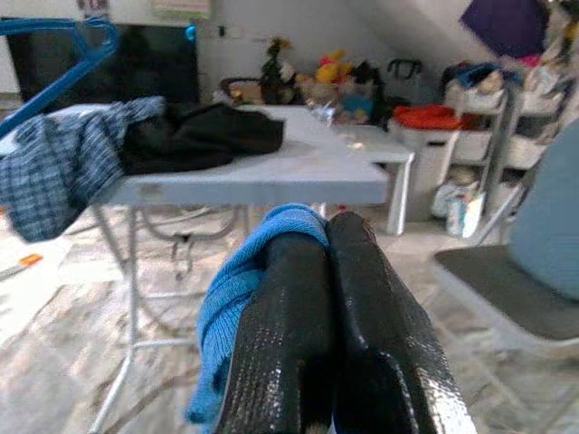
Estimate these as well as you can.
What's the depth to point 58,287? Its depth is about 139.8 centimeters.
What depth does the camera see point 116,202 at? About 52.8 centimeters.
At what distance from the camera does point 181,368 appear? The depth is 108.1 centimeters.
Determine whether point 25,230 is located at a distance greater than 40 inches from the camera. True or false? False.
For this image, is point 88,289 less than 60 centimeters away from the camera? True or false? False.
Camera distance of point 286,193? It's about 56.7 centimeters away.
